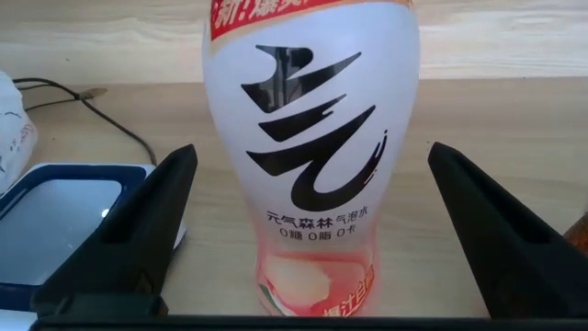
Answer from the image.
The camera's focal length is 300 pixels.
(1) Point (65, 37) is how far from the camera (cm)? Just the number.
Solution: 40.7
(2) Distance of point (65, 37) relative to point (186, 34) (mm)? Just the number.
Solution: 181
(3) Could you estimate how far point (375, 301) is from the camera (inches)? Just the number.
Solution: 6.2
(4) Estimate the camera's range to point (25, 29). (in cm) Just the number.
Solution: 41.2
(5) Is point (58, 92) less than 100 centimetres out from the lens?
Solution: yes
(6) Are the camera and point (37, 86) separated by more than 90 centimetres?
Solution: no
